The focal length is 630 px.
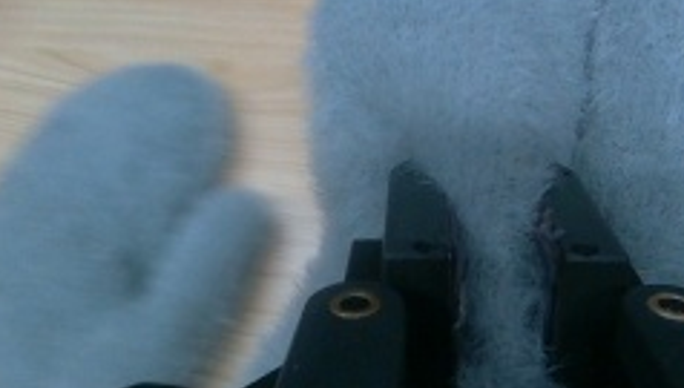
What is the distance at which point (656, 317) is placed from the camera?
2.60 inches

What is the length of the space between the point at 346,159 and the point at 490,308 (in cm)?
4.0

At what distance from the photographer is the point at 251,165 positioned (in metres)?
0.257

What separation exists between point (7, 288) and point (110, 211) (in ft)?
0.125

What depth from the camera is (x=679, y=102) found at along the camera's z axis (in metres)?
0.098

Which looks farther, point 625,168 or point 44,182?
point 44,182

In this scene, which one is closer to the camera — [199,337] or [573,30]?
[573,30]

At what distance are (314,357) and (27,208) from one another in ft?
0.621

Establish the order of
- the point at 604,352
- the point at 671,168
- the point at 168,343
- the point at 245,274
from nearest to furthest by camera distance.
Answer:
the point at 604,352, the point at 671,168, the point at 168,343, the point at 245,274

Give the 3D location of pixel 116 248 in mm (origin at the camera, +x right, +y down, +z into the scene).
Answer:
(-73, 18, 215)

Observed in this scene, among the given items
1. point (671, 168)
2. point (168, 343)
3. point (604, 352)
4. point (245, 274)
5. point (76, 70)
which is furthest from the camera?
point (76, 70)

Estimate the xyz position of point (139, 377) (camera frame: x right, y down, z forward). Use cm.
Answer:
(-5.9, 5.4, 19.2)

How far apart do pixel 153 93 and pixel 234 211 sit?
0.204 feet

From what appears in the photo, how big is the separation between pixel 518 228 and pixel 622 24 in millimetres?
47

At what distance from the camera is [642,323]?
0.214 feet

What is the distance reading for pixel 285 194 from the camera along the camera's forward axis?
9.70 inches

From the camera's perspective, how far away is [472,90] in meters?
0.099

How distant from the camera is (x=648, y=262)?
0.311ft

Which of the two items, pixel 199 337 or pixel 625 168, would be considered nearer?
pixel 625 168

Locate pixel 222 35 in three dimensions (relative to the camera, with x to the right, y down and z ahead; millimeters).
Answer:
(-56, -75, 303)

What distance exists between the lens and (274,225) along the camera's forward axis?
0.787ft

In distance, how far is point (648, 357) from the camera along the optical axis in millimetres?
61

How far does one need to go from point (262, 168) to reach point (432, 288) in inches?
7.28
